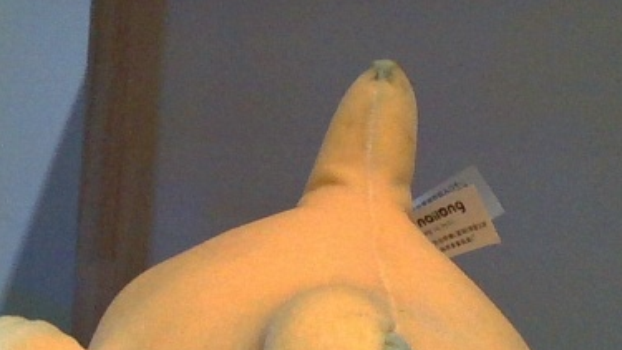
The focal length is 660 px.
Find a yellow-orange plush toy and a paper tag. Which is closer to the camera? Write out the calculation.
Yellow-orange plush toy: at (347, 335), depth ≈ 8.2 cm
Paper tag: at (456, 224), depth ≈ 20.5 cm
Comparison: 8.2 < 20.5
Answer: yellow-orange plush toy
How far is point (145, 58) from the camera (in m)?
0.484
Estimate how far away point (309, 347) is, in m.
0.083
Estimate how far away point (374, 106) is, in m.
0.174
